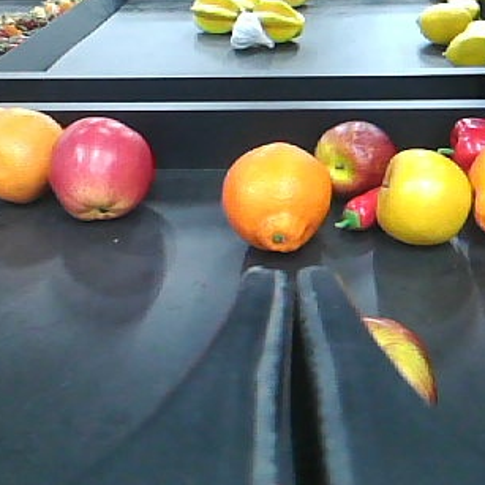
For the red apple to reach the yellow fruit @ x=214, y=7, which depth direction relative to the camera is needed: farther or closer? farther
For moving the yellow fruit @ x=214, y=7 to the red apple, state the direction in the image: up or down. down
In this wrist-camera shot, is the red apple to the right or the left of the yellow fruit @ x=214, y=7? left
